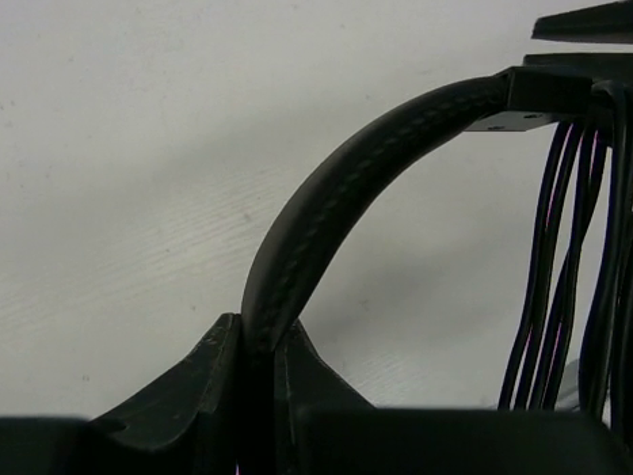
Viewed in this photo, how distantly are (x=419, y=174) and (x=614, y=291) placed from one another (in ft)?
1.04

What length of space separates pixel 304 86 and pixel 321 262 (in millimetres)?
343

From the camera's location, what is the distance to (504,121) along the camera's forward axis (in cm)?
13.9

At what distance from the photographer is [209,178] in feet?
1.30

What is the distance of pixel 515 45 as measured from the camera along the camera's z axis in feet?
1.65

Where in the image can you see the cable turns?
[576, 249]

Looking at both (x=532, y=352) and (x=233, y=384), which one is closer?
(x=233, y=384)

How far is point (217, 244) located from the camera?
0.39 meters

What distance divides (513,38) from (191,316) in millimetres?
380

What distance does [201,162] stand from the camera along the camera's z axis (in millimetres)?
399

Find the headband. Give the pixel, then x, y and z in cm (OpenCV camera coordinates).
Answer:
(347, 186), at (0.7, -1.1, 11.7)

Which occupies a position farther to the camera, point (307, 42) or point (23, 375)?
point (307, 42)

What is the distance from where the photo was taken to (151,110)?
39.6 centimetres

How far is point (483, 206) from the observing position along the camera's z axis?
1.498 feet

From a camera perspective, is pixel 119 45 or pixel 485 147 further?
pixel 485 147

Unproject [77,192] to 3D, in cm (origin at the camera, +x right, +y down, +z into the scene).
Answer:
(-17.1, -3.3, 36.9)

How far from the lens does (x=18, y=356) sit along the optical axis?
33.6 cm

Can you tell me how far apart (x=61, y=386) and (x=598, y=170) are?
334mm

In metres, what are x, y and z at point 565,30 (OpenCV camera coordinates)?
(0.085, -0.071, 0.191)
